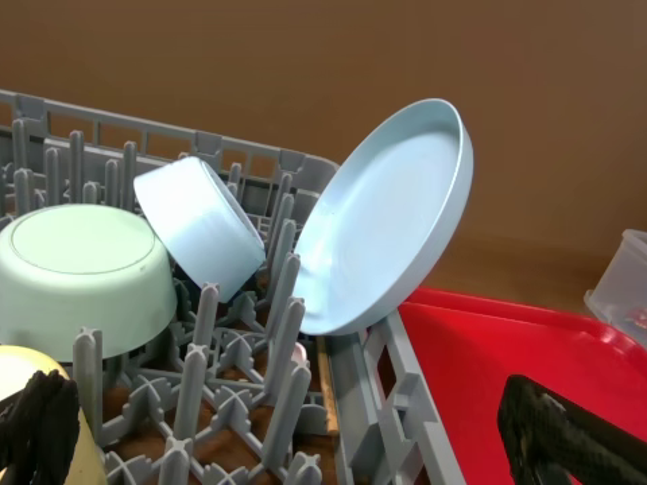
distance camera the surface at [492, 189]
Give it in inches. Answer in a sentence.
Looking through the camera, the surface at [492, 189] is about 26.5 in away.
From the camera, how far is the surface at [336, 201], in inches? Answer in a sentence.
The camera sees the surface at [336, 201] at a depth of 15.5 in.
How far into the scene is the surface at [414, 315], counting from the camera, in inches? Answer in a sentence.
Judging by eye, the surface at [414, 315] is 17.6 in from the camera.
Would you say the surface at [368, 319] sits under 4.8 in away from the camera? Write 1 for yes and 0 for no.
0
